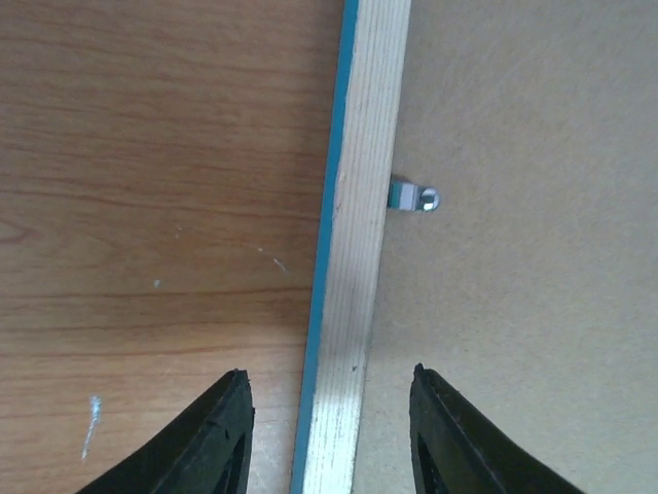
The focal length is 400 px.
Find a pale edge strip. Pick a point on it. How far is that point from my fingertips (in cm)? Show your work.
Where the fingertips would meet: pixel (331, 395), depth ~ 9.5 cm
Pale edge strip: pixel (382, 20), depth ~ 10.9 cm
Ahead = object depth - fingertip depth = 10.9 - 9.5 = 1.4 cm
Right of the fingertips ~ 1.4 cm
Down from the fingertips ~ -9.7 cm
Distance = sqrt(ahead**2 + right**2 + down**2) = sqrt(1.4**2 + 1.4**2 + (-9.7)**2) = 9.9 cm
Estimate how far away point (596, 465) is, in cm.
14.6
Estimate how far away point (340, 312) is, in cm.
11.2
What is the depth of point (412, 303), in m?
0.128
